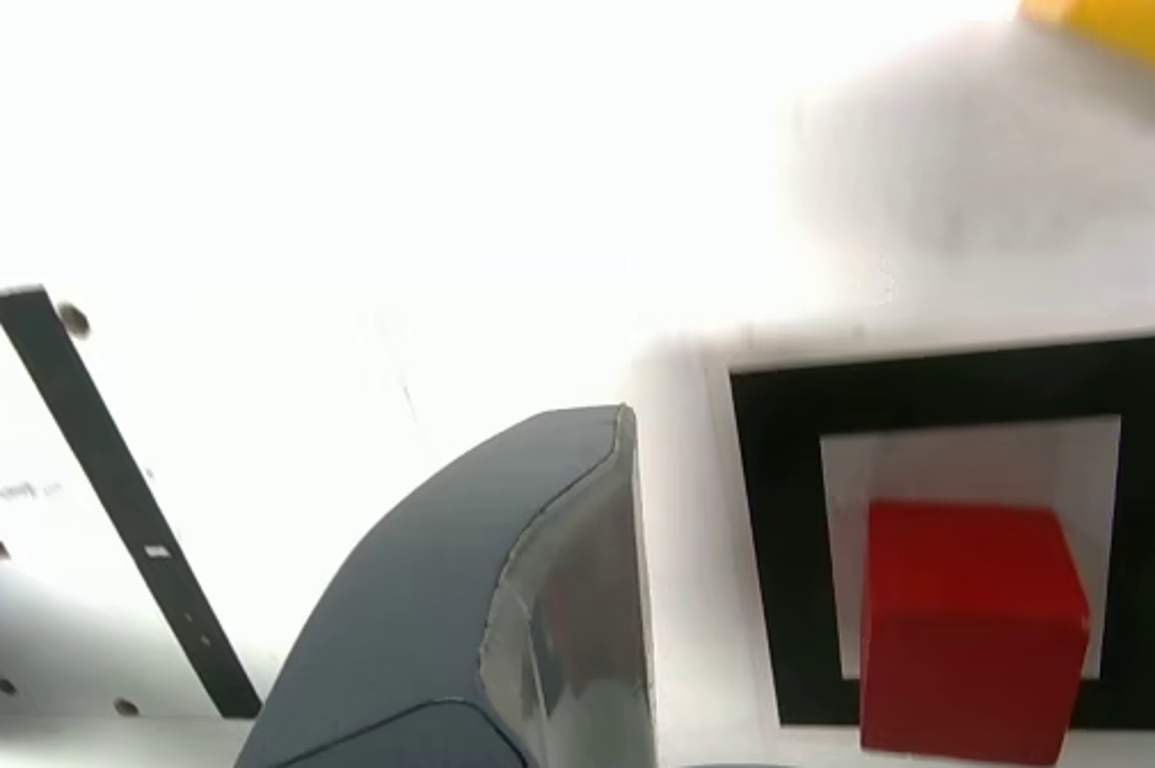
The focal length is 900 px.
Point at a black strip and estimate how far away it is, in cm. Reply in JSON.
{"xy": [24, 312], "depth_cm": 23.3}
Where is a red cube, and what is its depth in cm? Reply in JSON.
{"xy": [975, 622], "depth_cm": 16.9}
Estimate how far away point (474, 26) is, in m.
0.172
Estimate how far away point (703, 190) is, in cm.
17.9
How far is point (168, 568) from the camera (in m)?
0.271
